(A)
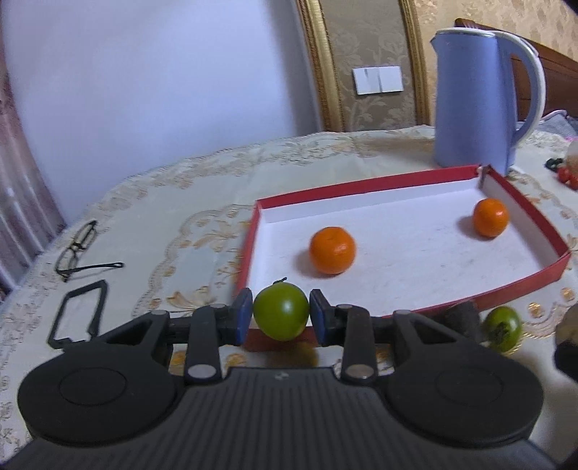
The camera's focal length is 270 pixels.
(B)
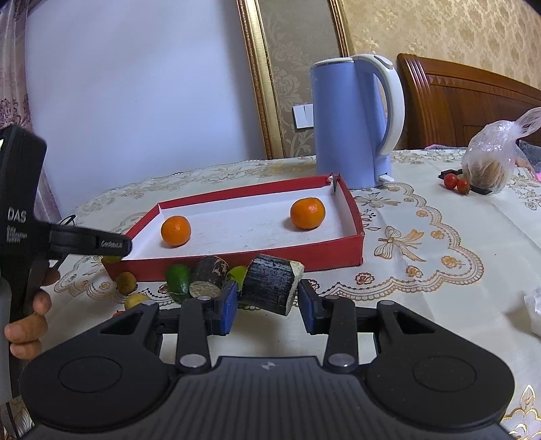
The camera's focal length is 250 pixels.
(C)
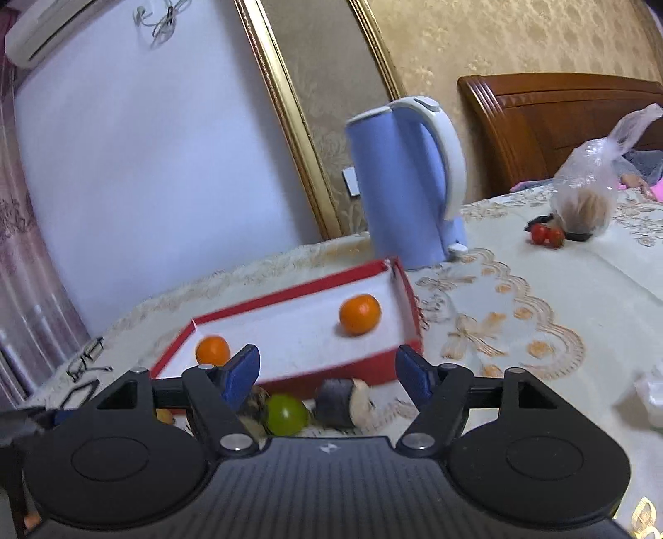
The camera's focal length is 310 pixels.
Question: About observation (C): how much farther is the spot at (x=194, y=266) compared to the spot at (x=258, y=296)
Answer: The gap is 0.541 metres.

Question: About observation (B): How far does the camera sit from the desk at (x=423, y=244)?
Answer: Somewhere near 0.247 metres.

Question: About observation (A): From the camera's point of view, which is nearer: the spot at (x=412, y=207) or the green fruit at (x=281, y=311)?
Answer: The green fruit at (x=281, y=311) is nearer.

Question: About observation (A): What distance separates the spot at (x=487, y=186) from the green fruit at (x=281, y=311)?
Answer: Close to 0.331 metres.

